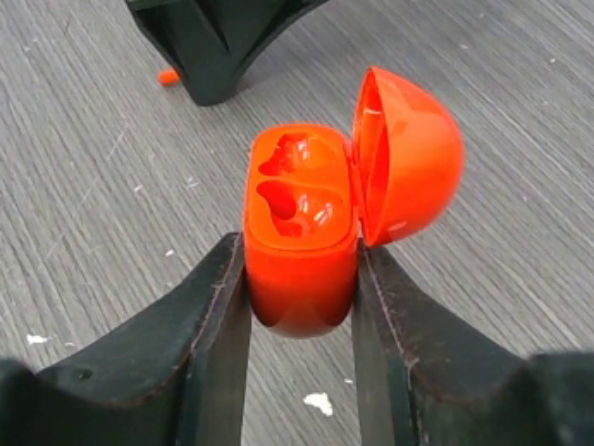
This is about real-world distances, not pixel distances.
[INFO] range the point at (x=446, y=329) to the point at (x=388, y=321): 0.8cm
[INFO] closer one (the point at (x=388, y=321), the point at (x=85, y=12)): The point at (x=388, y=321)
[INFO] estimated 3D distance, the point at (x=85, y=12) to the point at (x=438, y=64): 17.8cm
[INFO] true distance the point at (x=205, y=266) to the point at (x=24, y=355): 15.5cm
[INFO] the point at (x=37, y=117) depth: 30.4cm
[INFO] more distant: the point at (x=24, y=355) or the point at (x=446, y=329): The point at (x=24, y=355)
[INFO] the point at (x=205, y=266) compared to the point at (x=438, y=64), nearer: The point at (x=205, y=266)
